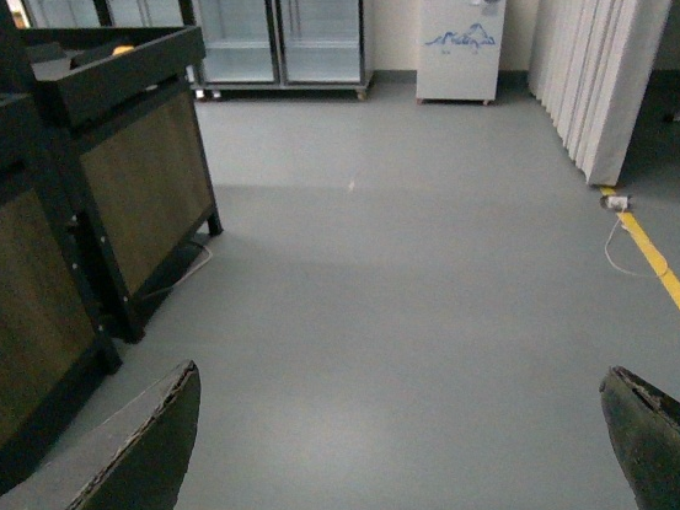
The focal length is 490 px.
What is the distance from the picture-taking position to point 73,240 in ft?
3.790

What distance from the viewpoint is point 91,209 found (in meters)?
1.189

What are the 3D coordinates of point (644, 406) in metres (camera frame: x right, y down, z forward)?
(0.054, 0.027, 0.083)

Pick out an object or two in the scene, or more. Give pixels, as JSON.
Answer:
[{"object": "white freezer", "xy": [462, 32]}]

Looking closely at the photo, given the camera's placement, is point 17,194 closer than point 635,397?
No

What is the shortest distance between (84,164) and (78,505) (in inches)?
50.36

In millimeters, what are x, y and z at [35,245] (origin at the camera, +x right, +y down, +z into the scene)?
(-634, -20, 1040)

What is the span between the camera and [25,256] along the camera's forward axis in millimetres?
1015

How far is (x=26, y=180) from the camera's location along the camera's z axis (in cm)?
102.2

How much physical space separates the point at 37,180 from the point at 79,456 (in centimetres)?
115.9

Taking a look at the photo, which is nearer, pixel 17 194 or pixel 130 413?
pixel 130 413

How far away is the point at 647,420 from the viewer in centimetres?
8.2

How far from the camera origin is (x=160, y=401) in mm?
83

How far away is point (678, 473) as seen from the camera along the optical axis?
0.247ft

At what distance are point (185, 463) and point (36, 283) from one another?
1.126 m

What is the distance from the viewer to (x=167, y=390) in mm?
86
